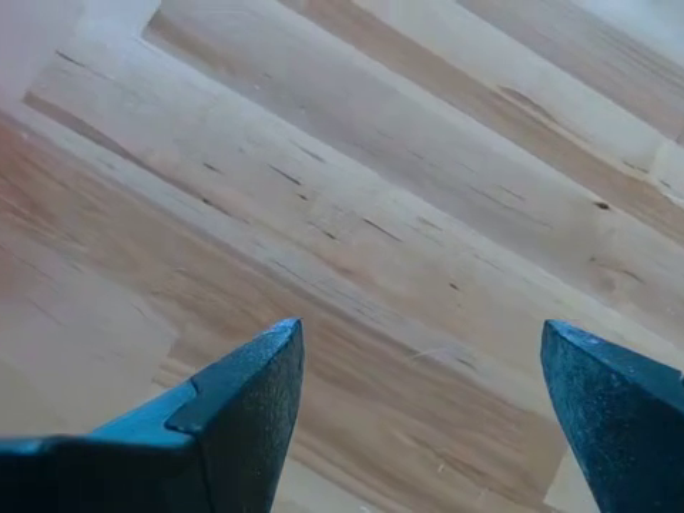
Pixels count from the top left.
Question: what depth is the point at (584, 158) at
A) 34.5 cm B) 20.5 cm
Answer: B

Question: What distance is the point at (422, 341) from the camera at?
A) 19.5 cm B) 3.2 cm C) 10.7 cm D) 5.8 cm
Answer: A

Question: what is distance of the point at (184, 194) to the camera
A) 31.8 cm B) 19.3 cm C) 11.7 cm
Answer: B

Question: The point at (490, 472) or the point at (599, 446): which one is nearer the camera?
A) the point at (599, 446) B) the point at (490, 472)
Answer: A

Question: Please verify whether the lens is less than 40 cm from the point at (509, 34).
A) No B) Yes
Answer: B

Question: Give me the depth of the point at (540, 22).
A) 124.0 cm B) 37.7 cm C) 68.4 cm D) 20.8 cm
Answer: D

